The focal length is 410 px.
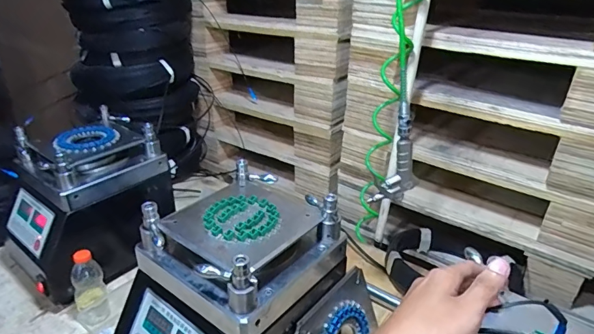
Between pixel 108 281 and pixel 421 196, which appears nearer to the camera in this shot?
pixel 108 281

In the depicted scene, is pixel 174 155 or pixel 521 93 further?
pixel 174 155

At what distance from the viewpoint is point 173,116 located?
113.0 centimetres

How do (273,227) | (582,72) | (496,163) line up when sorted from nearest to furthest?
(273,227)
(582,72)
(496,163)

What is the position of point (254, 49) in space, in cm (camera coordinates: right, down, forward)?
(-13.7, -37.7, 131.2)

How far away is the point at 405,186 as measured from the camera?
726 millimetres

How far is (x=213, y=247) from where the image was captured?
515 millimetres

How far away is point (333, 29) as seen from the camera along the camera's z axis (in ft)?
3.19

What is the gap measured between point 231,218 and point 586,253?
66.5 cm

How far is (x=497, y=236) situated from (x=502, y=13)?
0.60m

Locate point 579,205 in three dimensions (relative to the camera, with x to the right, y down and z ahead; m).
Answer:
(0.504, 0.069, 0.745)

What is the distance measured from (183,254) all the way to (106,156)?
0.34 meters

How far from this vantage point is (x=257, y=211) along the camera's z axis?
1.896 ft

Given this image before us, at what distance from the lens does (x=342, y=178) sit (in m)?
1.07

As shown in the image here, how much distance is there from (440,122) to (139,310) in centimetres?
85.3

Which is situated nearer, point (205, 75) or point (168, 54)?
point (168, 54)

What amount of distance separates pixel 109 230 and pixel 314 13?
69.3 cm

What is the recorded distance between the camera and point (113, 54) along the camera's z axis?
1049mm

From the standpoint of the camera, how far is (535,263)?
0.83 meters

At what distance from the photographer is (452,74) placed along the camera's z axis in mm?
1055

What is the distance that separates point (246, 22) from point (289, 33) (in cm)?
15.1

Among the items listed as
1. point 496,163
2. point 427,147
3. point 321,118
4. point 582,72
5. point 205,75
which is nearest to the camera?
point 582,72

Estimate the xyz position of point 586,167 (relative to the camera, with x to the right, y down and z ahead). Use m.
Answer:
(0.501, 0.000, 0.721)
